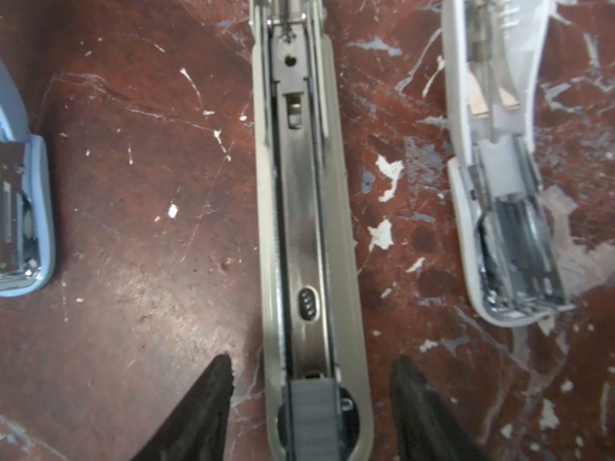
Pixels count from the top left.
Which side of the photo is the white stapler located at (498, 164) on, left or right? right
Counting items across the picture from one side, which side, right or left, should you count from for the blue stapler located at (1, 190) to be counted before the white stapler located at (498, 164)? left
